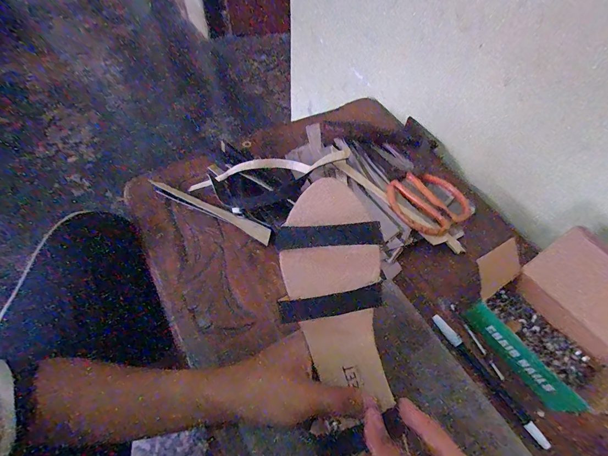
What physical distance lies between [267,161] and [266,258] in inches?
5.20

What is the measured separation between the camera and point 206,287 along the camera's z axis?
14.63 inches

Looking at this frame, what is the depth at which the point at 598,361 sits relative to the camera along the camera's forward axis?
318mm

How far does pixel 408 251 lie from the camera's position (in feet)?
1.25

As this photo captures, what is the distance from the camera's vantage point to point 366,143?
1.610 feet

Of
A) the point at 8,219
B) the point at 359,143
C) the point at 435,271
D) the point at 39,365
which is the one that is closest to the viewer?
the point at 8,219

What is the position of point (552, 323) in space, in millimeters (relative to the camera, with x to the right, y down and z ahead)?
(276, 107, 346)

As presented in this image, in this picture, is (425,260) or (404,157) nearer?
(425,260)

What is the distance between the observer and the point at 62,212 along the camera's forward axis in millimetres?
294

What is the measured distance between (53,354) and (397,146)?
50.6cm

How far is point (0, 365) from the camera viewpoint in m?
0.28

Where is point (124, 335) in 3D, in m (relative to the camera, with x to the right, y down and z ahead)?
(-0.192, 0.115, 0.333)

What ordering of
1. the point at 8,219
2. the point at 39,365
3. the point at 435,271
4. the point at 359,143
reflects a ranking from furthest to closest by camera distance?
the point at 359,143 > the point at 435,271 > the point at 39,365 > the point at 8,219

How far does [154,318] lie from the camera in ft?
1.14

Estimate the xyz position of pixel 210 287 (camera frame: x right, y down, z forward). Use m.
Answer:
(-0.112, 0.071, 0.373)

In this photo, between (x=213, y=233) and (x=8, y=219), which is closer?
(x=8, y=219)

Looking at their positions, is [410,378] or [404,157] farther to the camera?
[404,157]

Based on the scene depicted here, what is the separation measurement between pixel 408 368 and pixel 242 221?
0.25 metres

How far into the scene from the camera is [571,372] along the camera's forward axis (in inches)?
12.39

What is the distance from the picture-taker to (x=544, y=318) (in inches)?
13.75

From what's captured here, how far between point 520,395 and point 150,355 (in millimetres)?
385

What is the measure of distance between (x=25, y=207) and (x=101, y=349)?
154mm
